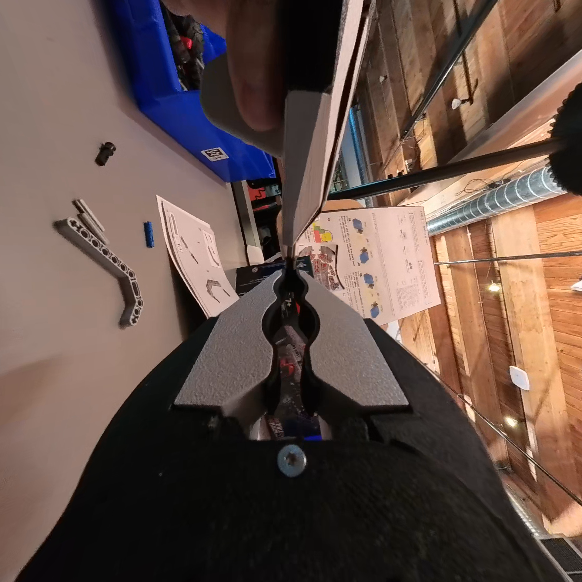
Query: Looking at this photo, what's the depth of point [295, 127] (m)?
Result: 0.088 metres
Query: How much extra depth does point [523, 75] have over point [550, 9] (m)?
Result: 0.364 metres
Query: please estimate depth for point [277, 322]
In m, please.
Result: 0.108 metres
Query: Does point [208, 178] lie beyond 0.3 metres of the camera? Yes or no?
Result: yes
